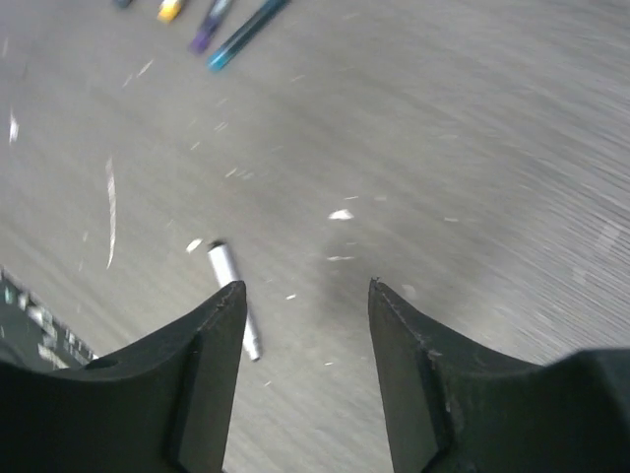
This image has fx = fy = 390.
Which is closer to the camera if you compare the spot at (18, 211) and the spot at (442, 42)?
=> The spot at (442, 42) is nearer.
Which is closer to the camera if you compare the spot at (216, 45) and the spot at (519, 366)?
=> The spot at (519, 366) is nearer.
Which is closer to the camera if you compare the spot at (583, 17) and the spot at (452, 423)?
=> The spot at (452, 423) is nearer.
please estimate depth for the spot at (332, 51)
=> 25.5 centimeters.
